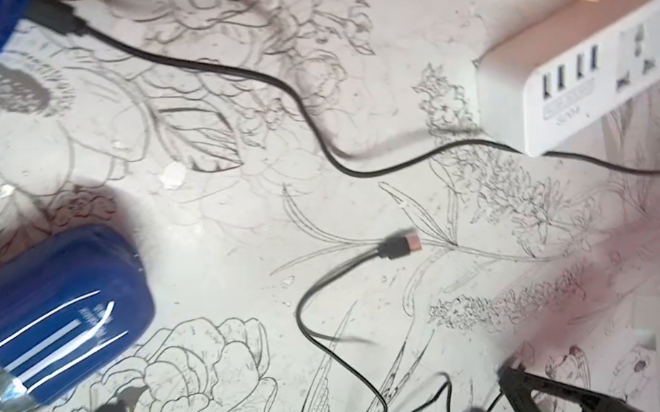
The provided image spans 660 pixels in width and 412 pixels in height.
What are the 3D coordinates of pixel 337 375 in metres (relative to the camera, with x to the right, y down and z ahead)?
(0.003, 0.098, 0.315)

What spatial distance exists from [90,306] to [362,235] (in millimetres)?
142

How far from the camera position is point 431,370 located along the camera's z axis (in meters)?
0.362

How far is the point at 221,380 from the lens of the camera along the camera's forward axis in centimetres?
27.0

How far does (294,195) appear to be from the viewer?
23.7 centimetres

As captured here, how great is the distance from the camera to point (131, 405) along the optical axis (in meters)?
0.249

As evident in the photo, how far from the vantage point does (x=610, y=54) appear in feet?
0.824

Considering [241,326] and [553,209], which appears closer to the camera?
[241,326]

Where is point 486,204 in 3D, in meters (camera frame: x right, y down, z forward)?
(0.095, -0.002, 0.309)

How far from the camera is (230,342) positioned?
0.855 feet

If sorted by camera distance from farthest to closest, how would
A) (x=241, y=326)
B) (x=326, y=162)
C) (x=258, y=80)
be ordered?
(x=241, y=326), (x=326, y=162), (x=258, y=80)

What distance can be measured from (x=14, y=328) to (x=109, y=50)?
0.321 feet

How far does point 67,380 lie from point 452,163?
21.1cm

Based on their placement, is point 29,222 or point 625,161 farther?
point 625,161

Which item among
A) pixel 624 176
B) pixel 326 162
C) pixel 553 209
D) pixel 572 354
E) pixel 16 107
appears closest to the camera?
pixel 16 107

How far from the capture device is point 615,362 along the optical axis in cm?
51.0

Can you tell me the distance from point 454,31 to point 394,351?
7.68 inches

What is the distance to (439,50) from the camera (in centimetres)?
23.9

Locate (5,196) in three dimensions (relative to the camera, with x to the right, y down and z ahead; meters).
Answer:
(-0.123, -0.004, 0.175)

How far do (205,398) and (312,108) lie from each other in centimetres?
16.0

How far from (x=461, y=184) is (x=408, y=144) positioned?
51 mm

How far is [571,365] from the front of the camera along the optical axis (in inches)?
18.31

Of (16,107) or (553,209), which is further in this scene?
(553,209)
